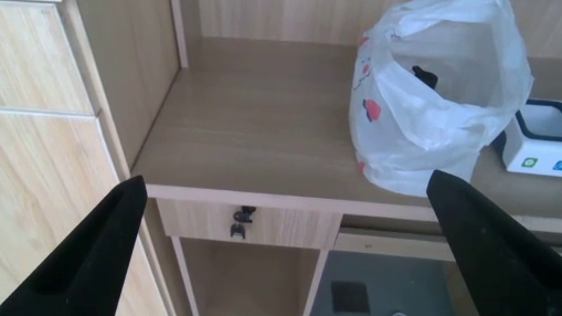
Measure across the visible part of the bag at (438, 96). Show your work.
Real span ≈ 23.0 cm
Edges: (351, 96), (528, 96)
Apparent span = 528 − 351 = 177 px
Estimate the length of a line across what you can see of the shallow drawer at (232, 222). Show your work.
Real span ≈ 28.6 cm
Edges: (161, 217), (337, 231)
Apparent span = √((337 − 161)² + (231 − 217)²) = 177 px
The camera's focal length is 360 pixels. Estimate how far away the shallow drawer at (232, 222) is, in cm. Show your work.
Distance from the camera = focal length × real span ÷ apparent span = 360 × 28.6 ÷ 177 = 58.2 cm
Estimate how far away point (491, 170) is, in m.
0.56
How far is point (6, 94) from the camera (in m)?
0.43
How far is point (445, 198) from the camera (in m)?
0.12
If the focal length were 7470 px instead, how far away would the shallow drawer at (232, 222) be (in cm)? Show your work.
Distance from the camera = focal length × real span ÷ apparent span = 7470 × 28.6 ÷ 177 = 1207.0 cm
